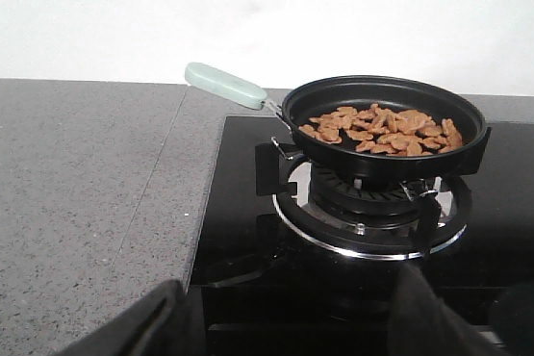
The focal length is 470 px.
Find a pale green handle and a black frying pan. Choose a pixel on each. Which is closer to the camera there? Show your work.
Pale green handle: pixel (209, 79), depth ≈ 35.8 cm
Black frying pan: pixel (316, 98), depth ≈ 44.3 cm
Comparison: 35.8 < 44.3
Answer: pale green handle
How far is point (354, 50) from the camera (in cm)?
63.3
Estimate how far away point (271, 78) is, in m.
0.653
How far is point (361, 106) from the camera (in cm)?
46.0
